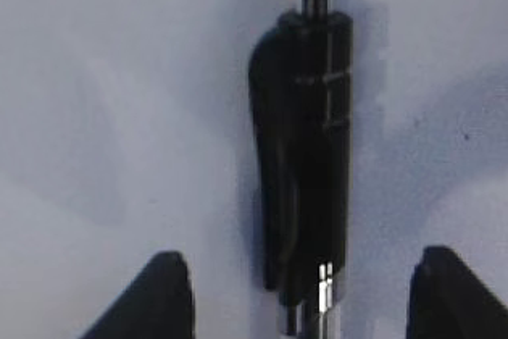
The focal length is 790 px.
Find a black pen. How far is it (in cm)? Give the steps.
Position in the image: (310, 139)
Endpoints: (262, 230), (347, 230)
Size in the image = 347 − 262 = 85 px
Physical size ≈ 1.4 cm
Distance from the camera = focal length × physical size / size in the image = 790 × 1.4 / 85 = 13.0 cm
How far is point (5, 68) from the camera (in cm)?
12.5
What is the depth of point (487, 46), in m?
0.127
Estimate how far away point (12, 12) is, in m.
0.122
